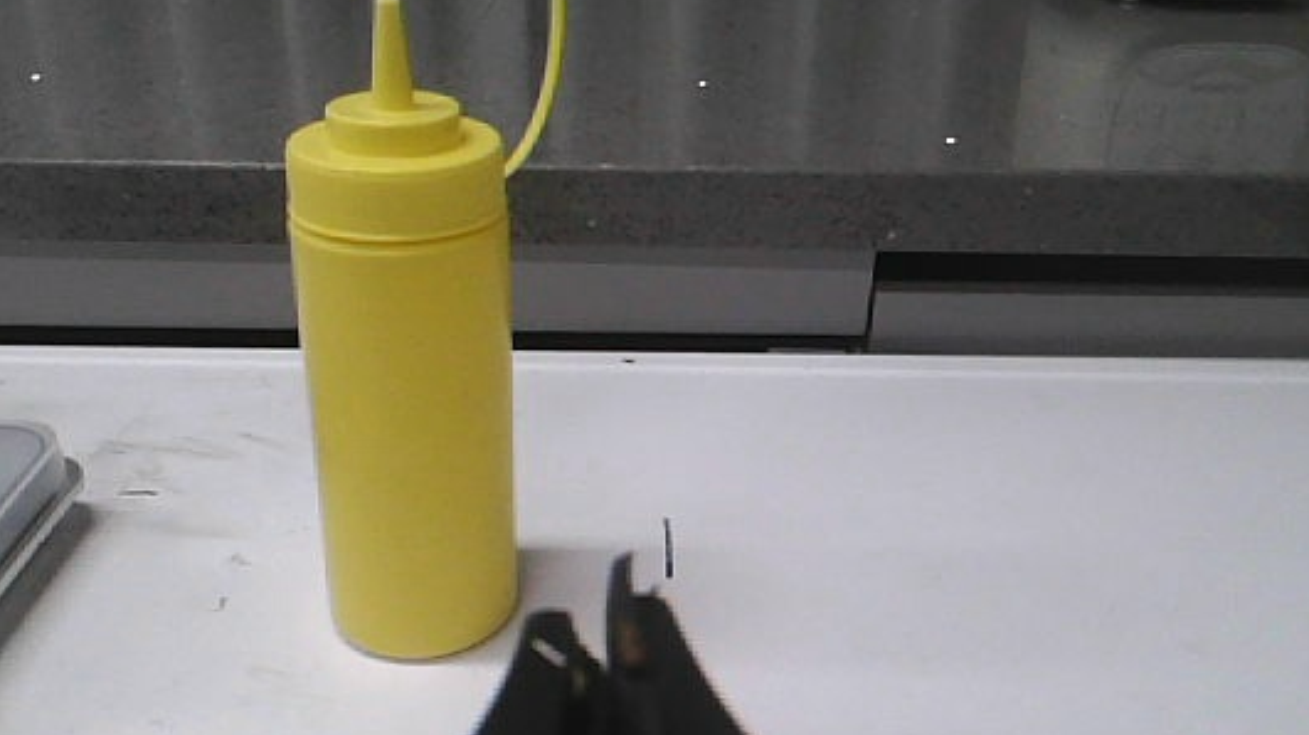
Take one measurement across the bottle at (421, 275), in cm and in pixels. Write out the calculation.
True span ≈ 6.2 cm
Edges: (292, 263), (510, 284)
Span in pixels = sqrt((510 - 292)^2 + (284 - 263)^2) = 219 px
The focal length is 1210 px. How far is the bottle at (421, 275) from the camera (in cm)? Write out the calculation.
Distance from the camera = focal length * true span / span in pixels = 1210 * 6.2 / 219 = 34.3 cm
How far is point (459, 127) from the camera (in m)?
0.339
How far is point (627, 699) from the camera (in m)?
0.092
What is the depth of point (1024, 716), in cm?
37.0
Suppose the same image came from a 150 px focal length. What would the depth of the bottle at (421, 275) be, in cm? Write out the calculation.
Distance from the camera = focal length * true span / span in pixels = 150 * 6.2 / 219 = 4.2 cm
